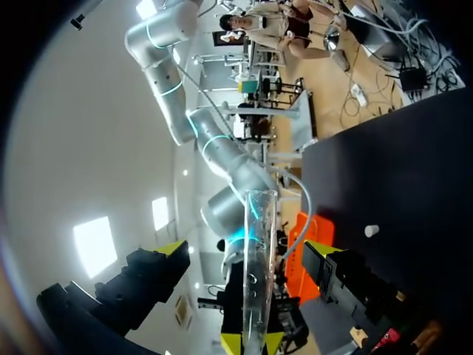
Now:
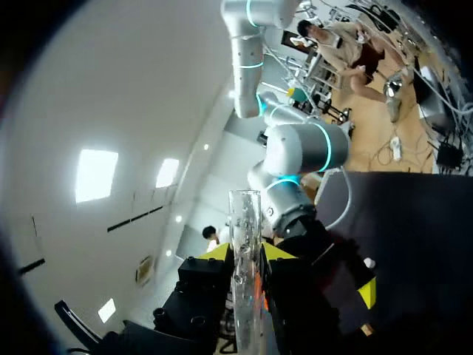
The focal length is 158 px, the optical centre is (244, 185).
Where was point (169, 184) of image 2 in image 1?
[167, 222]
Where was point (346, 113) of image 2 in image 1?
[300, 83]
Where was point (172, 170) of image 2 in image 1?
[164, 208]
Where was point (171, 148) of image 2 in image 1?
[153, 189]
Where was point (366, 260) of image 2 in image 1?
[366, 230]
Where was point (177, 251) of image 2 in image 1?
[204, 280]
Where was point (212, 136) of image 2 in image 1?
[187, 160]
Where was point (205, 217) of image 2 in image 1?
[213, 236]
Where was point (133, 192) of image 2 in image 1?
[137, 245]
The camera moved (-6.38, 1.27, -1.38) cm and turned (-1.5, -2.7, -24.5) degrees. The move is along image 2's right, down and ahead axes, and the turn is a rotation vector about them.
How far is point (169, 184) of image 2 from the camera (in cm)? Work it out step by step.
Match in image 1: (167, 222)
Lens distortion: too large to triangulate
Estimated depth ~ 319.7 cm
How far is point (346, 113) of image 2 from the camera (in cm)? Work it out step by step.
Match in image 1: (300, 83)
Lens distortion: too large to triangulate
Estimated depth ~ 194.9 cm
